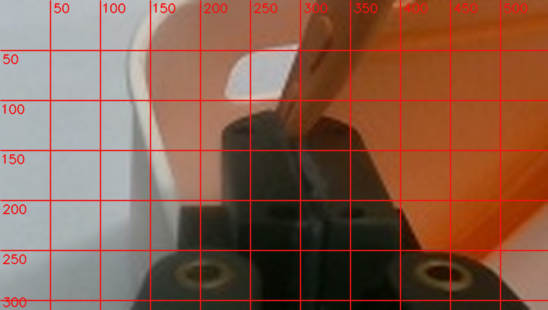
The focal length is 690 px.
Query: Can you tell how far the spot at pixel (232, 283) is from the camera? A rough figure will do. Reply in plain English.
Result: Around 8 centimetres.
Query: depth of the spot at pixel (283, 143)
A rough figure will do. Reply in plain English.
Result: 11 centimetres or so.
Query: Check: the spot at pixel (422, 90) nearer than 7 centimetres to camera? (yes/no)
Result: no
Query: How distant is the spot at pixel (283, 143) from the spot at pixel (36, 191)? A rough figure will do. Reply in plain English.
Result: It's about 12 centimetres.
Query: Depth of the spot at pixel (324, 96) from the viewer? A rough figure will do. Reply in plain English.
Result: I'd estimate 11 centimetres.
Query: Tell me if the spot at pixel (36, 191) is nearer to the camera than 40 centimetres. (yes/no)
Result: yes
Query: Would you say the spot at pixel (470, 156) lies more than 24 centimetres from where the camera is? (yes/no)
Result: no
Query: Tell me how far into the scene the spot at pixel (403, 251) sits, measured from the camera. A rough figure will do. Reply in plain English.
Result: About 9 centimetres from the camera.
